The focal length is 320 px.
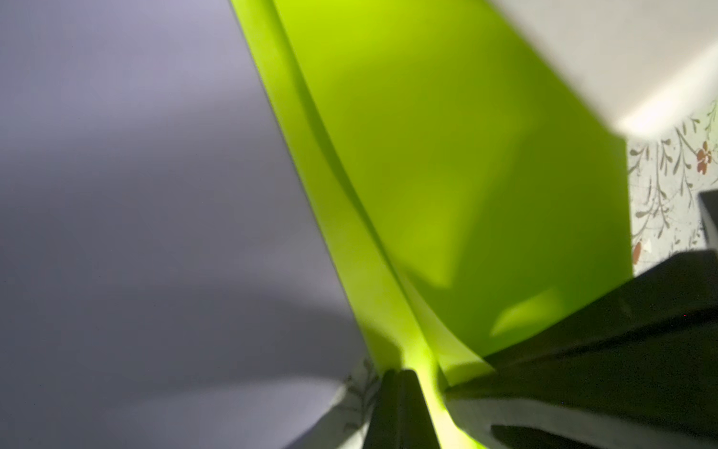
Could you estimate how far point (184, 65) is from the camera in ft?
0.217

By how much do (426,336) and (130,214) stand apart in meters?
0.079

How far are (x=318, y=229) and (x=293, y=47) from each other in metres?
0.039

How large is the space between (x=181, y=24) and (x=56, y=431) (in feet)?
0.249

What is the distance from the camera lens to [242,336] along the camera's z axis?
0.080 m

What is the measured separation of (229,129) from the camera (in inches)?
2.81

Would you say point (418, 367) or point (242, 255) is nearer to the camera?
point (242, 255)

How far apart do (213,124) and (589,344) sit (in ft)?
0.311

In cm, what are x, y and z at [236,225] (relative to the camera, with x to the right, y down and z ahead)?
(-2.7, 0.0, 7.6)

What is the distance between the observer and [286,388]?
0.284 ft

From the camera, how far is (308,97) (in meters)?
0.071

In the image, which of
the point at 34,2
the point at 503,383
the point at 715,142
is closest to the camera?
the point at 34,2

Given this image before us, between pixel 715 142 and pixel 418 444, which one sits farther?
pixel 715 142

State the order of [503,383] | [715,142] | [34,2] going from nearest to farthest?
[34,2] → [503,383] → [715,142]

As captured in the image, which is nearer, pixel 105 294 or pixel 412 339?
pixel 105 294

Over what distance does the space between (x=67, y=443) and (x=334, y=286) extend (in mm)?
57

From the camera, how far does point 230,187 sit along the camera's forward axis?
0.242ft

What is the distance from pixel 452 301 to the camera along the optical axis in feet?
0.316

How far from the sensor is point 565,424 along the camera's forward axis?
0.067 meters

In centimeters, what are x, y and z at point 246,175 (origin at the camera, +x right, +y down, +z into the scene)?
(-2.4, -1.0, 7.4)

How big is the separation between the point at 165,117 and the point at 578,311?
103mm

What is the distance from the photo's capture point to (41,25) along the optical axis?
0.058 meters

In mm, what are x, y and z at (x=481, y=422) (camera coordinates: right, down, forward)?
(35, 52, 91)
